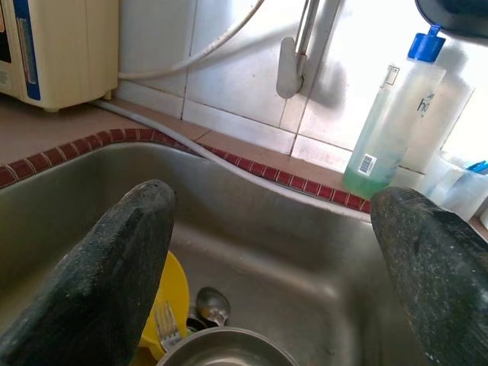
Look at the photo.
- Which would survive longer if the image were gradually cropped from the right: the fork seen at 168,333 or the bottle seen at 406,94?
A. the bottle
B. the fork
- B
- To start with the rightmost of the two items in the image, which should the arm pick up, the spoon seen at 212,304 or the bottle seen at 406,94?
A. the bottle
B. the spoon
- A
